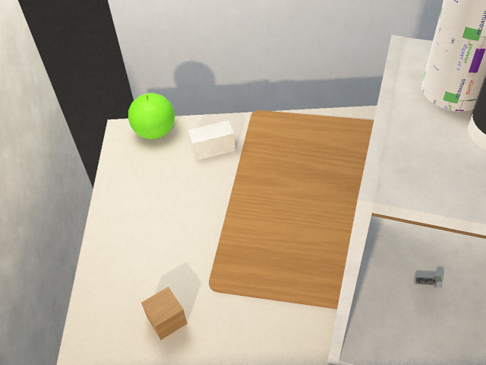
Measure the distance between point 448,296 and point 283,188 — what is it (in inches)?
11.84

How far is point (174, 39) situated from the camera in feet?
3.88

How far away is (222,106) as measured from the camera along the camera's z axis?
133.1cm

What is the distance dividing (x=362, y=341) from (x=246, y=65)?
74.8 cm

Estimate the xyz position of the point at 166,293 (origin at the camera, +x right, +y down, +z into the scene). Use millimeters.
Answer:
(-103, 149, 714)

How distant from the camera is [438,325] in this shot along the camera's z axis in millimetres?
693

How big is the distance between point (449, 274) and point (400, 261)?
67mm

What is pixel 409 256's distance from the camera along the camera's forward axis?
2.507 feet

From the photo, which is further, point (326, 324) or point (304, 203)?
point (304, 203)

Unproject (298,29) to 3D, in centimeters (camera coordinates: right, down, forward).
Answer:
(12.2, -33.9, 117.0)

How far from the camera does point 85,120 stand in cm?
216.7

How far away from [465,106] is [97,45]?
230.0 centimetres

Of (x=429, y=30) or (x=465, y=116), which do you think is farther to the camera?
(x=429, y=30)

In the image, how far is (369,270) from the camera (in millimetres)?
752

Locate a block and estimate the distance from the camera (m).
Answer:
(164, 312), 0.695 m

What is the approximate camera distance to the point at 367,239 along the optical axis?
78.7 cm

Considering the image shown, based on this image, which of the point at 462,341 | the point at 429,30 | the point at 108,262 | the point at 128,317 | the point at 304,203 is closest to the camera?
the point at 462,341

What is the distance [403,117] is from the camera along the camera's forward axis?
494 mm
